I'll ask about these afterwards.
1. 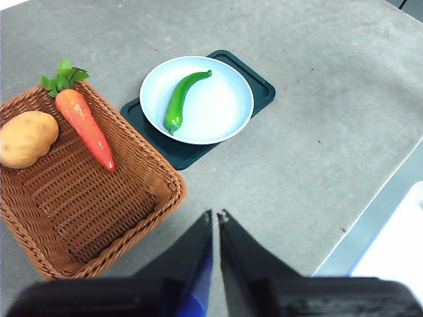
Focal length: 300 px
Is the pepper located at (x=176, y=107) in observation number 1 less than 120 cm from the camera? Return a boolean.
True
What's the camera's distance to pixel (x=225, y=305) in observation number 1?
About 40 cm from the camera.
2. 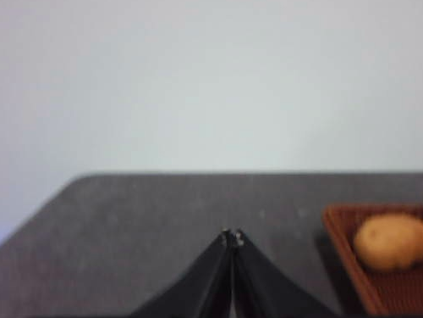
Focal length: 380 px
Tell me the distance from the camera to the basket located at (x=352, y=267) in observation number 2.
About 36 cm.
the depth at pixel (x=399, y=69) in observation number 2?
About 72 cm.
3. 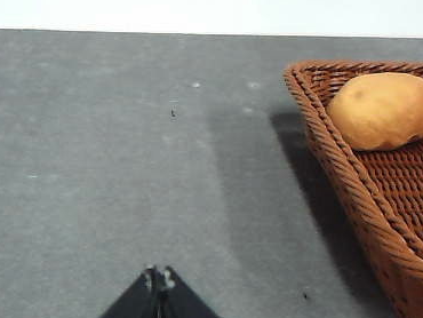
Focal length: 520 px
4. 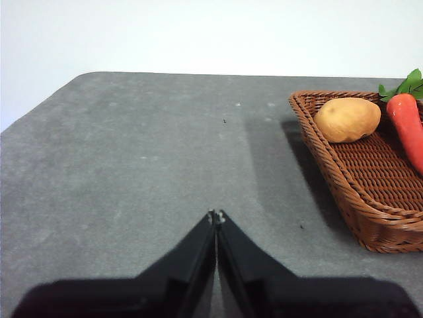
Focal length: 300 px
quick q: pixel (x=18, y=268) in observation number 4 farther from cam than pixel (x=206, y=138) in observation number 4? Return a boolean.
False
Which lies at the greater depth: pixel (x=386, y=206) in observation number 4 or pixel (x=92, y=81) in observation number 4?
Pixel (x=92, y=81) in observation number 4 lies farther out.
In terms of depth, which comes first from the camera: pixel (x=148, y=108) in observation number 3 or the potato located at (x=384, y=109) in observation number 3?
Pretty sure it's the potato located at (x=384, y=109) in observation number 3.
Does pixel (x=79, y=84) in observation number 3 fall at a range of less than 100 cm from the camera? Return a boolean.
True
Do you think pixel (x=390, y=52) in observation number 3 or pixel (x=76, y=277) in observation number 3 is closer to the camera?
Should be pixel (x=76, y=277) in observation number 3.
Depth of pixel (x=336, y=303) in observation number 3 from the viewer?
Looks like 30 cm.
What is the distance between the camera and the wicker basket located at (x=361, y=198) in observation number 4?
Depth: 24 cm.
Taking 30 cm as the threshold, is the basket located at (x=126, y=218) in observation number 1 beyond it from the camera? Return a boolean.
True
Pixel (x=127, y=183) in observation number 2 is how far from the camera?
Looks like 75 cm.
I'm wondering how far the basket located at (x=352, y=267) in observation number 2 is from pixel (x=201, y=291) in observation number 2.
31 cm or so.
